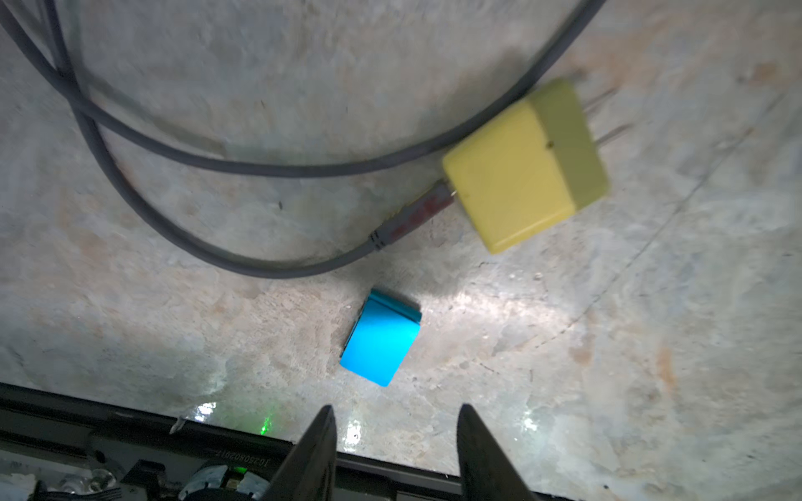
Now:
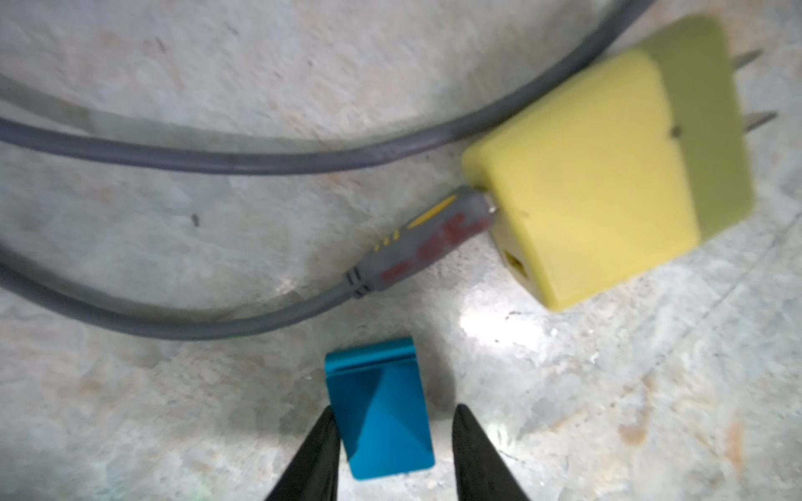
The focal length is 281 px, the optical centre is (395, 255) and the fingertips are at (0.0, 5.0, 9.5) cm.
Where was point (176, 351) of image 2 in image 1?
[268, 288]
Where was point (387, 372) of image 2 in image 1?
[397, 304]
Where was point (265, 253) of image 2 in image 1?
[321, 225]
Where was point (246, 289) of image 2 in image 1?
[310, 248]
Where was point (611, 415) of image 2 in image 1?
[562, 340]
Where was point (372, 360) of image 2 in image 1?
[388, 296]
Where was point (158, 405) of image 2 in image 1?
[257, 323]
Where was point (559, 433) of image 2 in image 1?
[523, 352]
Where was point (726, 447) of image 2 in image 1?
[659, 369]
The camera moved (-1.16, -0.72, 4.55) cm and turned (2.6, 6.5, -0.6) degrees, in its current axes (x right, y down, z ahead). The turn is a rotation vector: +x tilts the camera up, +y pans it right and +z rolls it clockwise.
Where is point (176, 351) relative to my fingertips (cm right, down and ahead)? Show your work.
In image 1: (268, 288)
Lens distortion: small
Without the rotation = (268, 288) rotated by (-2.6, -6.5, 0.6) degrees = (226, 302)
Shift in x = 226 − 176 = 50 px
Pixels from centre = 226 − 395 = -169 px
Depth = (focal length × move right − pixels from centre × move ahead) / shift = (281 × (-1.16) − (-169) × 4.55) / 50 = (-325.96 − (-768.95)) / 50 = 442.99 / 50 = 8.9 cm
Right of the camera ≈ -6.9 cm
Down from the camera ≈ 2.8 cm
From the fingertips = (right, down, depth) − fingertips = (-6.9, 2.8, 8.9) − (0.0, 5.0, 9.5) = (-6.9, -2.2, -0.6) cm
Is that point where the fingertips would close? no
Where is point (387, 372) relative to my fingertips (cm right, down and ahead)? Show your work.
In image 1: (397, 304)
Lens distortion: small
Without the rotation = (397, 304) rotated by (-2.6, -6.5, 0.6) degrees = (364, 317)
Shift in y = 317 − 372 = -55 px
Pixels from centre = 317 − 255 = 62 px
Depth = (focal length × move down − pixels from centre × move ahead) / shift = (281 × (-0.72) − 62 × 4.55) / (-55) = (-202.32 − 282.1) / (-55) = -484.42 / (-55) = 8.8 cm
Right of the camera ≈ -0.3 cm
Down from the camera ≈ 3.4 cm
From the fingertips = (right, down, depth) − fingertips = (-0.3, 3.4, 8.8) − (0.0, 5.0, 9.5) = (-0.3, -1.6, -0.7) cm
Is that point where the fingertips would close? maybe
